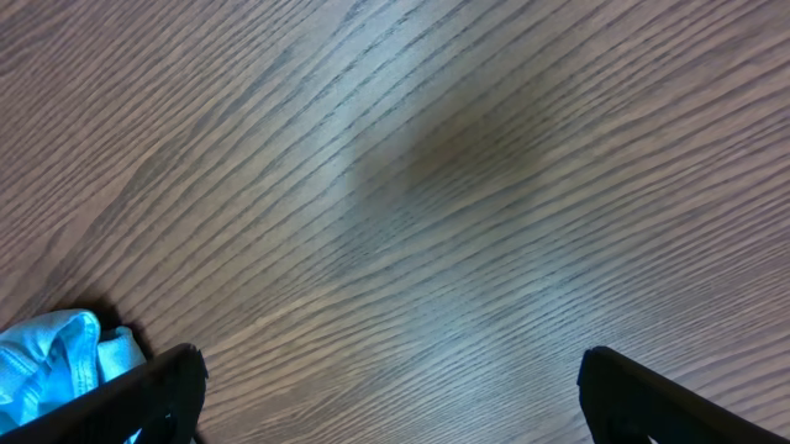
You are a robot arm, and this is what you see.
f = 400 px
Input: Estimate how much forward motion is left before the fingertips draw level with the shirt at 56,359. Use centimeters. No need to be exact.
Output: 12 cm
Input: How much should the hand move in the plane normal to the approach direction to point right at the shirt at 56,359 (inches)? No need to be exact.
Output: left: 9 in, down: 5 in
